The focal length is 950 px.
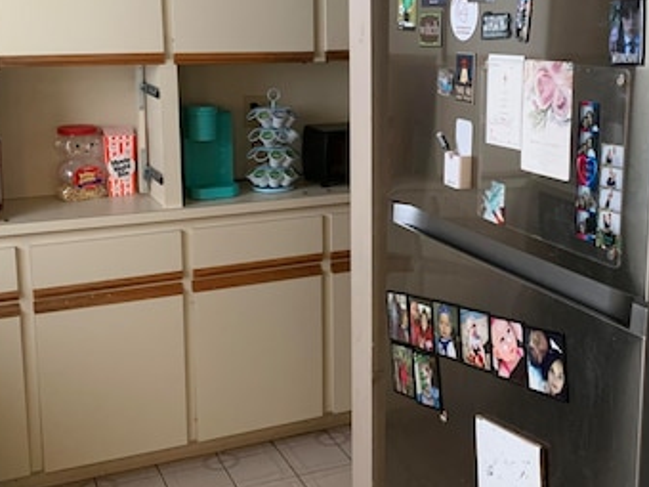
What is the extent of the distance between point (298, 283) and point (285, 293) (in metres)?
0.05

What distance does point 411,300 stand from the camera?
1878 millimetres

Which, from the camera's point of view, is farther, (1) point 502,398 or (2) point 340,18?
(2) point 340,18

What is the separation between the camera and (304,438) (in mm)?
3379

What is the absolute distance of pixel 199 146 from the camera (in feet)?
10.5

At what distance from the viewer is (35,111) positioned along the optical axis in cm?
319

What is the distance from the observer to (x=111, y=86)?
326cm

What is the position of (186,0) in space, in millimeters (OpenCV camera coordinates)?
(-424, -744, 2910)

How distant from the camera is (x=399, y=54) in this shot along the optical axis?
1.84 m

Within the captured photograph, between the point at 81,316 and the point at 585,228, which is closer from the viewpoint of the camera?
the point at 585,228

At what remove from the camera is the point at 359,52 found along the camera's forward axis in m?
2.07

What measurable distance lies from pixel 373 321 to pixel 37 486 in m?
1.43

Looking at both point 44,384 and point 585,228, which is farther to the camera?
point 44,384

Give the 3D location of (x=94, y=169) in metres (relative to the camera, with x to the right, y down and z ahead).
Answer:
(-0.75, -0.25, 3.19)

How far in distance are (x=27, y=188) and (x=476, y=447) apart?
204 centimetres

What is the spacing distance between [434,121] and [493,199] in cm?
23

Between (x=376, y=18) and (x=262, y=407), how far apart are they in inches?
64.3

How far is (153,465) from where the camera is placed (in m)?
3.21

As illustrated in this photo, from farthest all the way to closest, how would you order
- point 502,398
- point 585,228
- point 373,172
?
point 373,172 → point 502,398 → point 585,228

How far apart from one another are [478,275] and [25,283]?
1.66 m

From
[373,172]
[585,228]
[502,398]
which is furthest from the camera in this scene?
[373,172]

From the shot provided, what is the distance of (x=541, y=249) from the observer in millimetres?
1477

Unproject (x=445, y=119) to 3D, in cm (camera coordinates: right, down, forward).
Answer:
(22, -22, 170)
